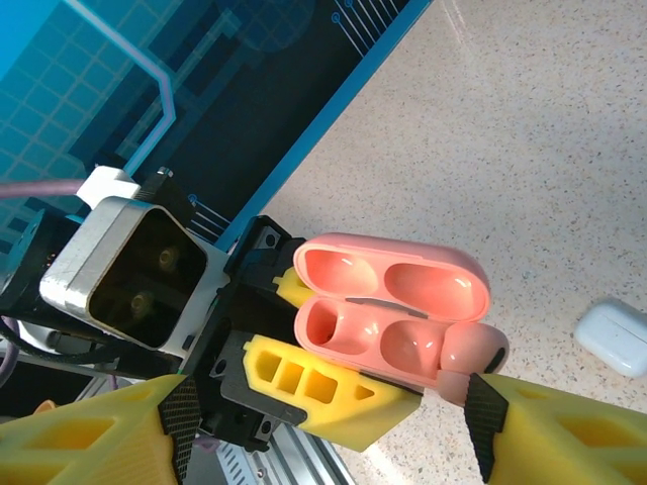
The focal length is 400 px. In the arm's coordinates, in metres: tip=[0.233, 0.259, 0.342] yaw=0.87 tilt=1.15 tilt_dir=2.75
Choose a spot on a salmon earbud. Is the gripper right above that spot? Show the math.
Salmon earbud: at (473, 354)
Where the gripper would land: (562, 478)
Error right in the picture ≈ 0.027 m (measured parallel to the ground, though from here the point appears left of the landing spot)
Error up in the picture ≈ 0.013 m
Picture right, in the arm's axes = (cos(yaw), sin(yaw)) = (cos(0.87), sin(0.87)) = (0.645, 0.764)
Picture up, in the arm's axes = (-sin(yaw), cos(yaw)) = (-0.764, 0.645)
Move = error right × picture right + error up × picture up = 0.027 × (0.645, 0.764) + 0.013 × (-0.764, 0.645) = (0.007, 0.029) m
Target = tip + move = (0.233, 0.259) + (0.007, 0.029) = (0.240, 0.288) m
Length of the move = √(0.007² + 0.029²) = 0.030 m
Lined up (within 0.02 m)? 0.030 ≥ 0.02, so no
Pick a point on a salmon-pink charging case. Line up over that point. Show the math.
Salmon-pink charging case: at (389, 303)
Where the gripper would land: (562, 478)
Error right in the picture ≈ 0.008 m (measured parallel to the ground, though from here the point appears left of the landing spot)
Error up in the picture ≈ 0.029 m
Picture right, in the arm's axes = (cos(yaw), sin(yaw)) = (cos(0.87), sin(0.87)) = (0.645, 0.764)
Picture up, in the arm's axes = (-sin(yaw), cos(yaw)) = (-0.764, 0.645)
Move = error right × picture right + error up × picture up = 0.008 × (0.645, 0.764) + 0.029 × (-0.764, 0.645) = (-0.017, 0.025) m
Target = tip + move = (0.233, 0.259) + (-0.017, 0.025) = (0.216, 0.284) m
Length of the move = √((-0.017)² + 0.025²) = 0.030 m
Lined up before moving (within 0.02 m)? 0.030 ≥ 0.02, so no
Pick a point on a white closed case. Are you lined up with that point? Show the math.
White closed case: at (614, 336)
Where the gripper would land: (562, 478)
Error right in the picture ≈ 0.073 m
Error up in the picture ≈ 0.097 m
Picture right, in the arm's axes = (cos(yaw), sin(yaw)) = (cos(0.87), sin(0.87)) = (0.645, 0.764)
Picture up, in the arm's axes = (-sin(yaw), cos(yaw)) = (-0.764, 0.645)
Move = error right × picture right + error up × picture up = 0.073 × (0.645, 0.764) + 0.097 × (-0.764, 0.645) = (-0.027, 0.118) m
Target = tip + move = (0.233, 0.259) + (-0.027, 0.118) = (0.206, 0.377) m
Length of the move = √((-0.027)² + 0.118²) = 0.121 m
Lined up (within 0.02 m)? 0.121 ≥ 0.02, so no
